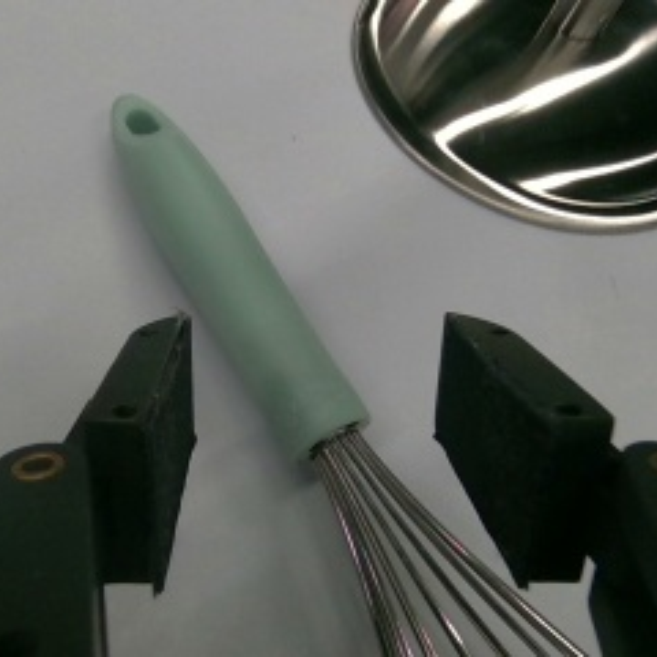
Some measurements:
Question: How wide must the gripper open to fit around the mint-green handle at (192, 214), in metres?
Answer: approximately 0.023 m

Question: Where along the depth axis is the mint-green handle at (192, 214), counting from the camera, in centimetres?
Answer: approximately 16.1 cm

